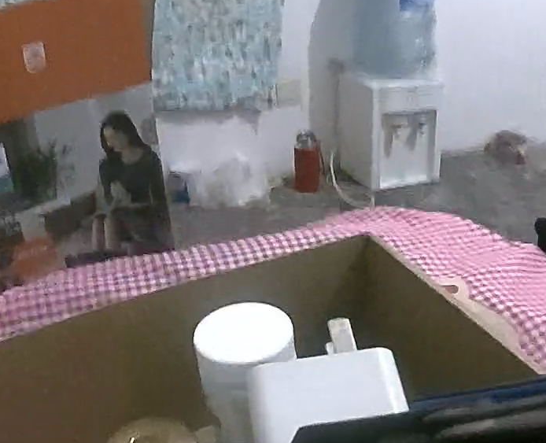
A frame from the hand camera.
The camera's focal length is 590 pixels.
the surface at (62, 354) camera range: 34 centimetres
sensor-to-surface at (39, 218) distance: 122 centimetres
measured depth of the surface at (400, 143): 196 centimetres
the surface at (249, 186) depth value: 202 centimetres
